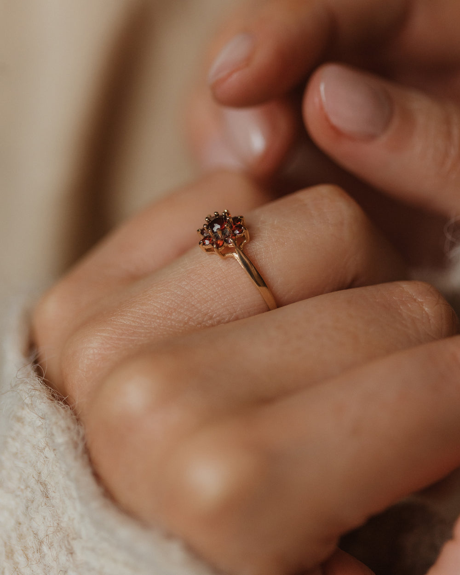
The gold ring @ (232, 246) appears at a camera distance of 4.6 in.
